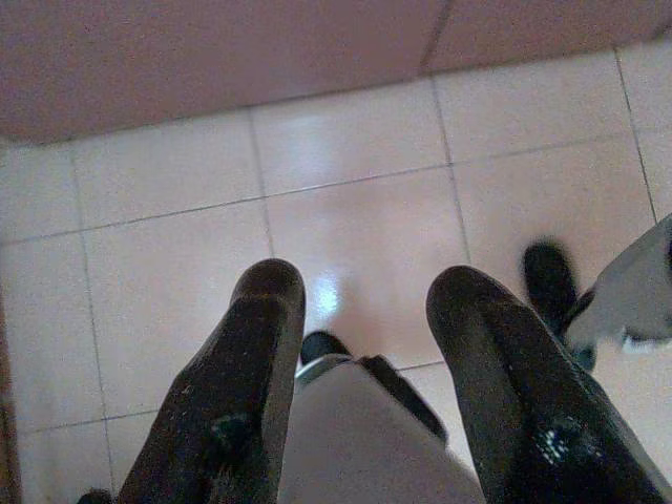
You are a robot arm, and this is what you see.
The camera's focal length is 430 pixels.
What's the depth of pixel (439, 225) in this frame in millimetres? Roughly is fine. approx. 647 millimetres
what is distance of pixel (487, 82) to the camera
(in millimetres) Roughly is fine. approx. 661 millimetres
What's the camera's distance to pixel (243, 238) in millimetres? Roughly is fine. approx. 653 millimetres
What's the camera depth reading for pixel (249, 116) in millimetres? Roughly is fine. approx. 663 millimetres
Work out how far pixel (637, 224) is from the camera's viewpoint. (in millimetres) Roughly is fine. approx. 642 millimetres
